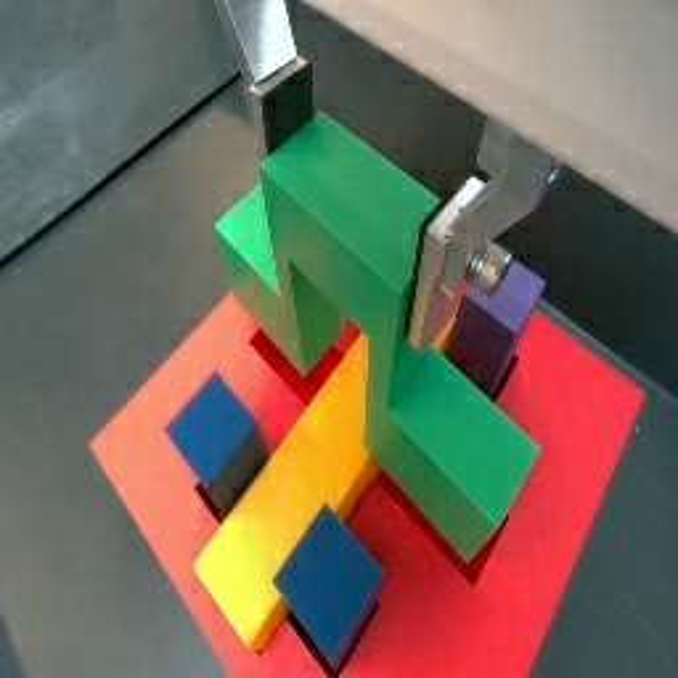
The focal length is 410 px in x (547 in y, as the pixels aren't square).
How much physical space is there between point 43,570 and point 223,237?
20.6cm

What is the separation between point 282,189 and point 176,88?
37.1cm

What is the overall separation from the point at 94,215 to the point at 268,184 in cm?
32.5

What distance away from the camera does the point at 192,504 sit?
0.221 metres

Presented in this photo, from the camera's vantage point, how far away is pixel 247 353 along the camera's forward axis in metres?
0.259

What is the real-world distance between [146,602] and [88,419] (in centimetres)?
11.4

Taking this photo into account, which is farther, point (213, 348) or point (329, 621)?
point (213, 348)

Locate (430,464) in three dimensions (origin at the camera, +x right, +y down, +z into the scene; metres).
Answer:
(0.039, 0.037, 0.162)

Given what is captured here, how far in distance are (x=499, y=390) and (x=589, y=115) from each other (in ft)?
0.723

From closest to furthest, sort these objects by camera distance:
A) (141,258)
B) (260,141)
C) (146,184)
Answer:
(260,141), (141,258), (146,184)

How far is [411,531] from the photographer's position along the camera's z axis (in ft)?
0.690

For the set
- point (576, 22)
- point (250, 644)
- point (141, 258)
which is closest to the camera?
point (576, 22)

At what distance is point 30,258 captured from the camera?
1.231 feet

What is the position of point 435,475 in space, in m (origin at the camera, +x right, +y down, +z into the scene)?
(0.041, 0.040, 0.163)

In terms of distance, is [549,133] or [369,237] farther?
[369,237]

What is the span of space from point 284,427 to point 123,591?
0.132m

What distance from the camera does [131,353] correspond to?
1.074ft

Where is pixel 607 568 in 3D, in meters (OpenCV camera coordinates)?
(0.168, 0.105, 0.249)

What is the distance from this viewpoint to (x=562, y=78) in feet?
0.199

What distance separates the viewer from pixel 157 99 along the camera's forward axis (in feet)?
1.411

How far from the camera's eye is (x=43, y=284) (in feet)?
1.183

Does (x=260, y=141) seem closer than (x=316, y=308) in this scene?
Yes

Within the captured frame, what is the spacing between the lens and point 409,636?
19.1cm
